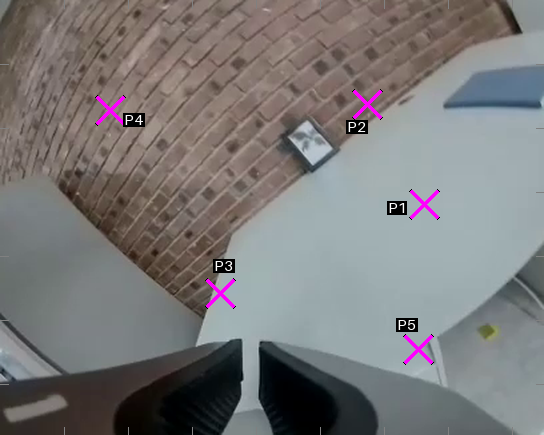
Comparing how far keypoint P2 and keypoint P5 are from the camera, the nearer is keypoint P5.
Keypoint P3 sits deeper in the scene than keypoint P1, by 20.0 centimetres.
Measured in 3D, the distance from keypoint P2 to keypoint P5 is 70.5 centimetres.
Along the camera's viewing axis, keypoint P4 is 54.9 centimetres out.
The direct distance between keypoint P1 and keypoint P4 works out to 88.9 centimetres.
